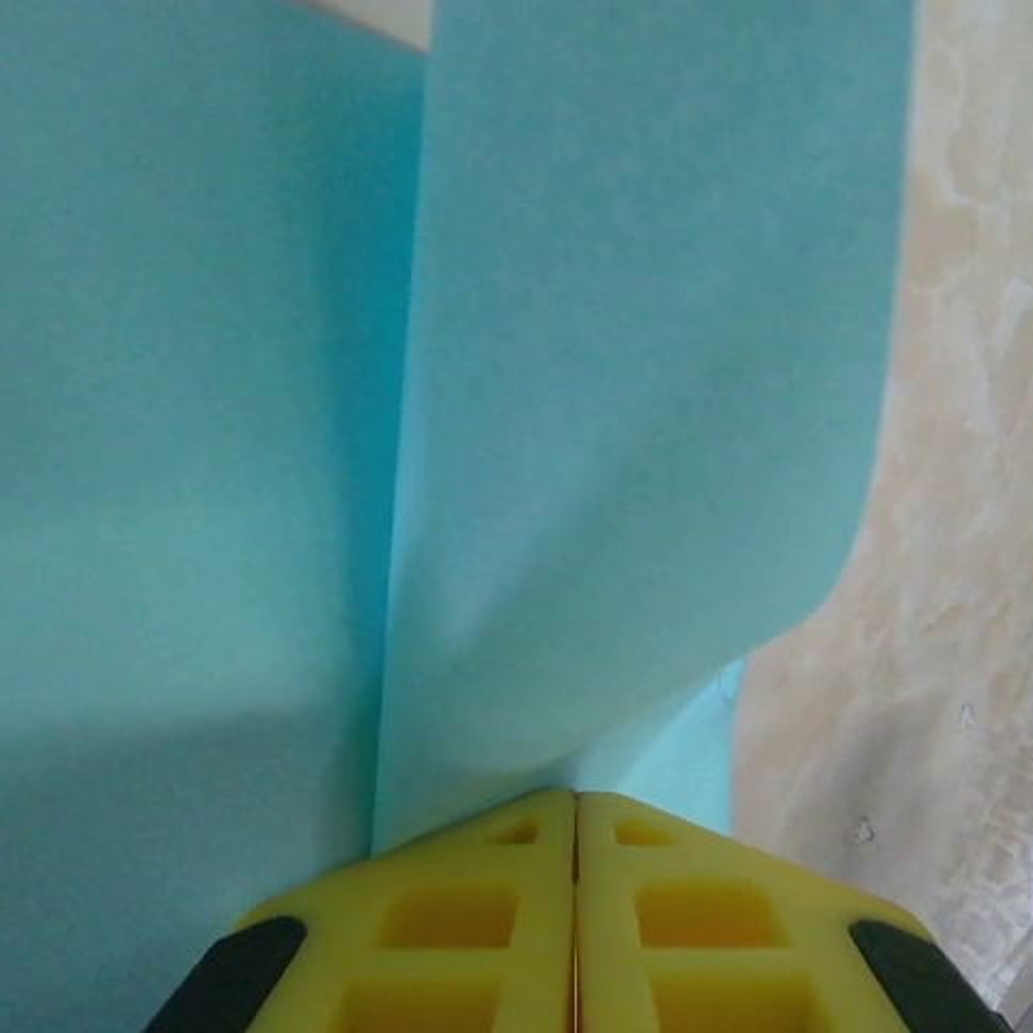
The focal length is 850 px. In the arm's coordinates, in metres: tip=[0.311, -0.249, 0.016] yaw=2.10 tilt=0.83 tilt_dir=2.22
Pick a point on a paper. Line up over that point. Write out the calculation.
Paper: pixel (629, 388)
Going straight down, the gripper lands at: (561, 823)
Error right in the image ≈ 0.003 m
Error up in the image ≈ 0.049 m
Image right, in the arm's axes = (cos(yaw), sin(yaw)) = (cos(2.10), sin(2.10)) = (-0.505, 0.863)
Image up, in the arm's axes = (-sin(yaw), cos(yaw)) = (-0.863, -0.505)
Move = error right × image right + error up × image up = 0.003 × (-0.505, 0.863) + 0.049 × (-0.863, -0.505) = (-0.044, -0.022) m
Goal = tip + move = (0.311, -0.249) + (-0.044, -0.022) = (0.267, -0.271) m
Distance to move = √((-0.044)² + (-0.022)²) = 0.049 m
Lined up already (within 0.02 m)? 0.049 ≥ 0.02, so no
